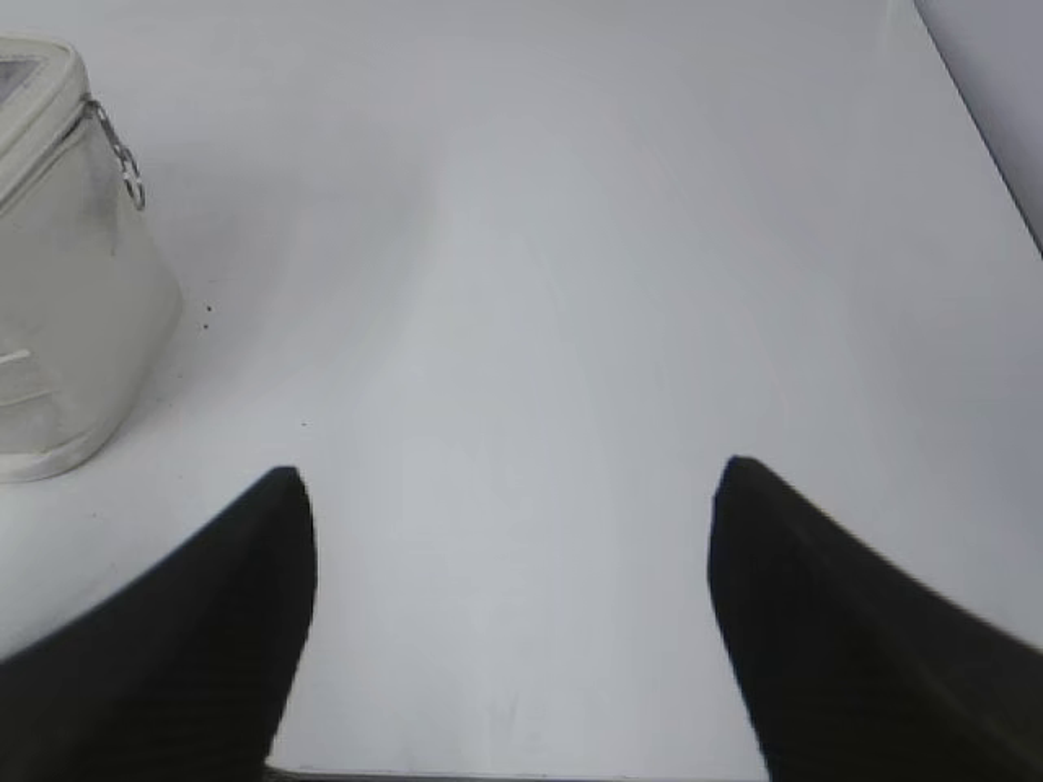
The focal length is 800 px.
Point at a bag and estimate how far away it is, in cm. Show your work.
Location: (66, 277)
Endpoints: (91, 95), (91, 456)
Span in the image = 456 - 95 = 361 px
Real span ≈ 16.0 cm
Distance = focal length * real span / span in the image = 800 * 16.0 / 361 = 35.5 cm
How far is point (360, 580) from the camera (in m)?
0.335
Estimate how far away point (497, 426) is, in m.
0.377
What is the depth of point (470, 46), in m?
0.564
